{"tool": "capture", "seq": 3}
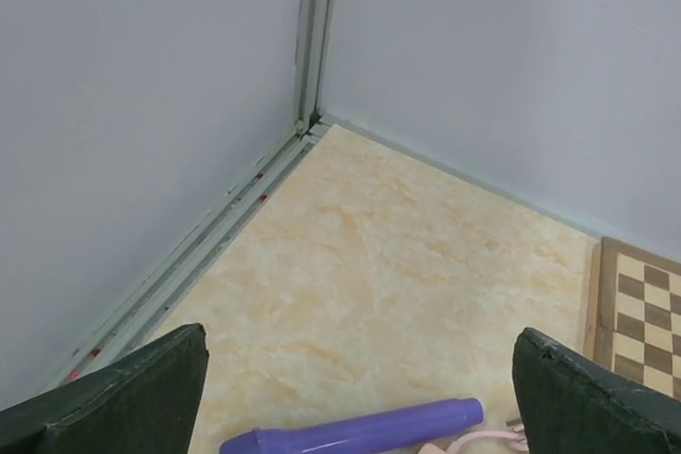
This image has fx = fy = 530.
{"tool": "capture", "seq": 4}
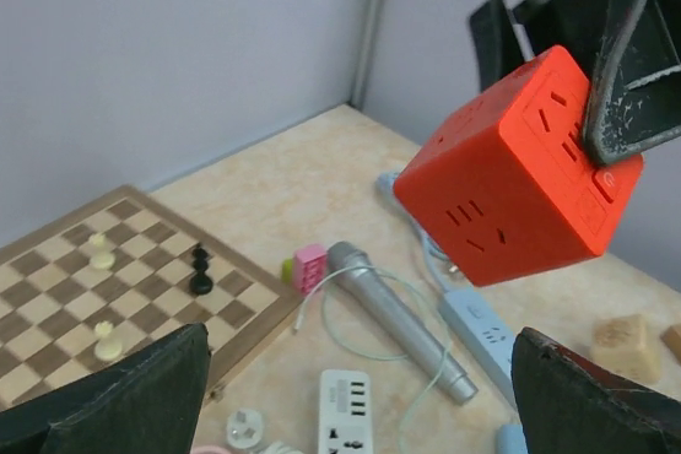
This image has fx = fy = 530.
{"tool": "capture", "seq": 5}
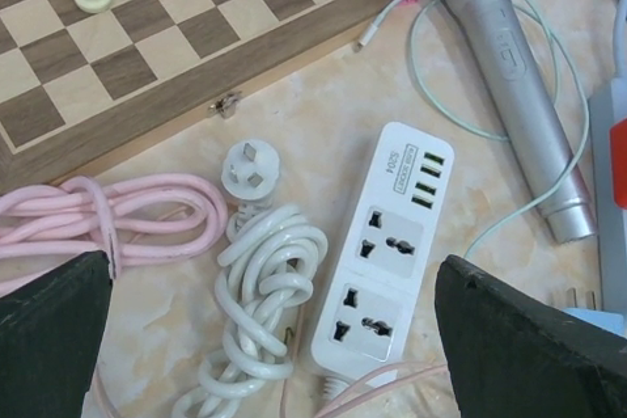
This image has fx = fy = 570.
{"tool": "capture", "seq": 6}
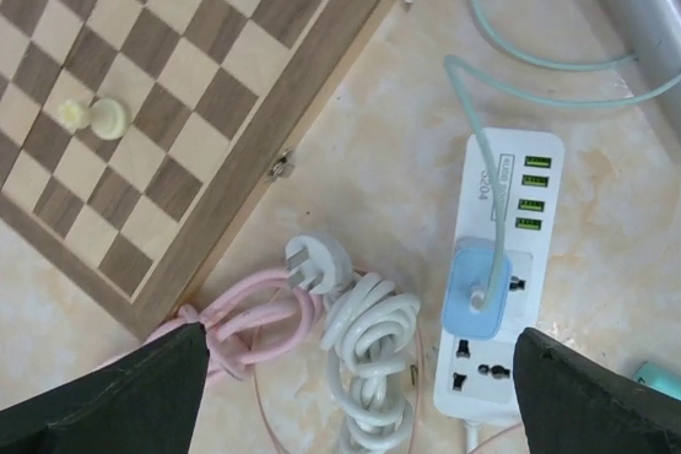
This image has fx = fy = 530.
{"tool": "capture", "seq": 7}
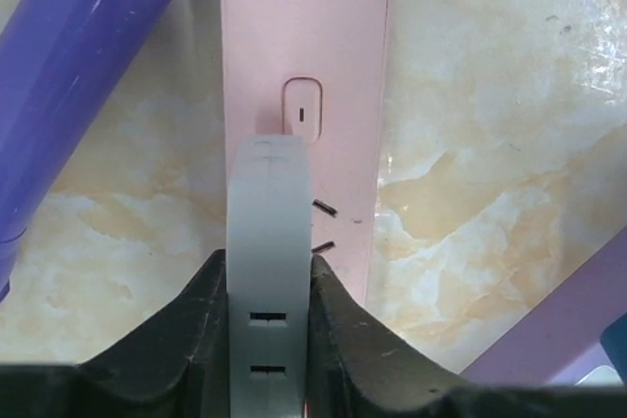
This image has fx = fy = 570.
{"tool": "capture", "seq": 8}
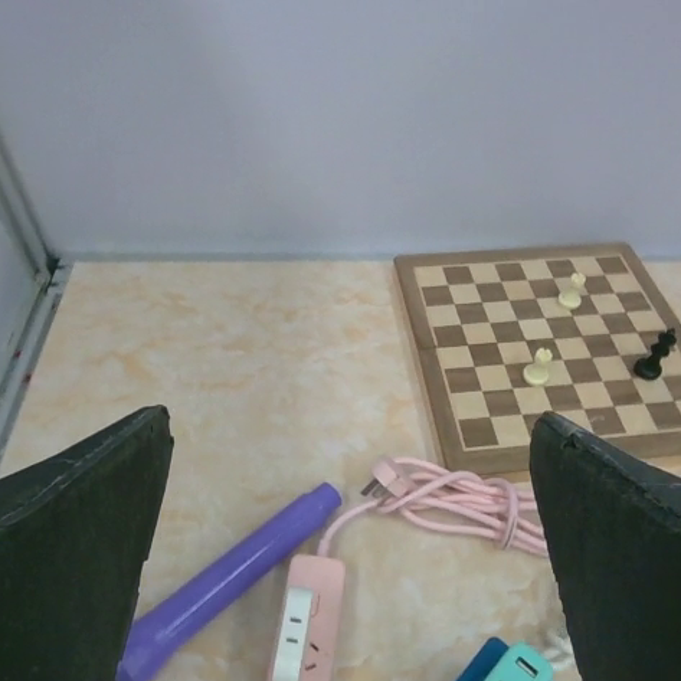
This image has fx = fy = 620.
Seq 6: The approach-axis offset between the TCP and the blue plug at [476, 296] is six centimetres.
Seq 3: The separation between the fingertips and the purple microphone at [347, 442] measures thirty-one centimetres.
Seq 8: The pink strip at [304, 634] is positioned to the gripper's left.
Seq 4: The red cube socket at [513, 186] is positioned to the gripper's right.
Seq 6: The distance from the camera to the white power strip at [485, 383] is twenty-nine centimetres.
